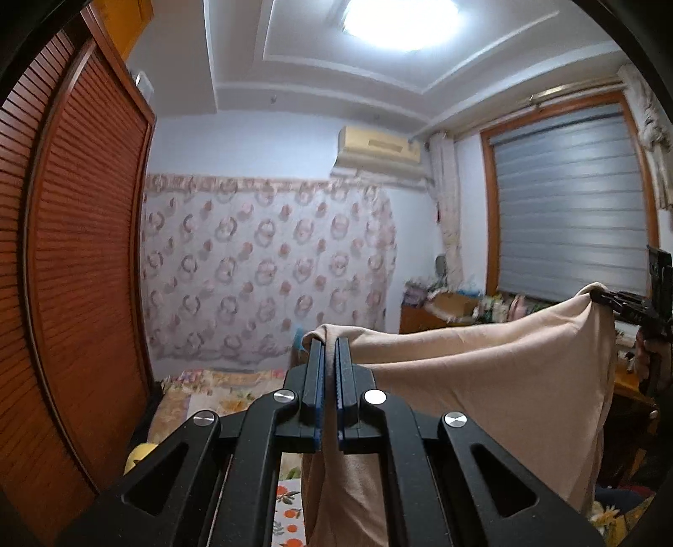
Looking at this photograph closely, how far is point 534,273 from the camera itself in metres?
1.441

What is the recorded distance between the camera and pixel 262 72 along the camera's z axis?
1.374 meters

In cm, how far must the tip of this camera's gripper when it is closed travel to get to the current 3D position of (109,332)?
96.8

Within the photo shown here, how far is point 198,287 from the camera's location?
5.993ft

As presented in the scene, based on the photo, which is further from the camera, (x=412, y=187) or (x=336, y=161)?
(x=412, y=187)

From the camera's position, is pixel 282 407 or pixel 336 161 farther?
pixel 336 161

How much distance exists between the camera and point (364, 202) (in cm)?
215.5

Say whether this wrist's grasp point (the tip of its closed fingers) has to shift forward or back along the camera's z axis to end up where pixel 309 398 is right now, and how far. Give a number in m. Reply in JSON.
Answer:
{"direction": "back", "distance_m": 0.051}

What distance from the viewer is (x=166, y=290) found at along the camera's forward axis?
5.737 feet

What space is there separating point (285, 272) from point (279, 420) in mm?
1984

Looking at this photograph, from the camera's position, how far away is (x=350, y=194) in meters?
2.111

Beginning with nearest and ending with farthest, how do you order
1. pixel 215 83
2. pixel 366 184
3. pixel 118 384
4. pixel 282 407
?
pixel 282 407 → pixel 118 384 → pixel 215 83 → pixel 366 184

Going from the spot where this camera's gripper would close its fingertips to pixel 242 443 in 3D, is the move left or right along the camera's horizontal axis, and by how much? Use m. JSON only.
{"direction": "left", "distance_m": 0.023}

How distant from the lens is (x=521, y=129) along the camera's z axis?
1376mm

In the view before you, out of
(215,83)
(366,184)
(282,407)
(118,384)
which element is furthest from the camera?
(366,184)

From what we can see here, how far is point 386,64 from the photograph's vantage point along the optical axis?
133.9cm

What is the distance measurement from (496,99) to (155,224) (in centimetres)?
278.7

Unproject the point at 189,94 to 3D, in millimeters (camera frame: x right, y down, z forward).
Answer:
(-1075, -1449, 1381)

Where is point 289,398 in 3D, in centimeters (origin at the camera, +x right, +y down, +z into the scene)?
(-1.3, 3.7, 7.8)

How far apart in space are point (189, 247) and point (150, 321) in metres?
0.697

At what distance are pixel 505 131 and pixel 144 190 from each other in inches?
115.83

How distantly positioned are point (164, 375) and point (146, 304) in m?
0.608

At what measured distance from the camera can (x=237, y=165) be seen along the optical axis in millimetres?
1782

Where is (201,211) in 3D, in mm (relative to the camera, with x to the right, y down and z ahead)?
(-965, -544, 1737)

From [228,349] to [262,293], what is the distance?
53.0 centimetres

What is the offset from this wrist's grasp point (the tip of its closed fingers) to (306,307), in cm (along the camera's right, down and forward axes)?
(-19.1, 15.2, 196.5)

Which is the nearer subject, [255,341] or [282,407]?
[282,407]
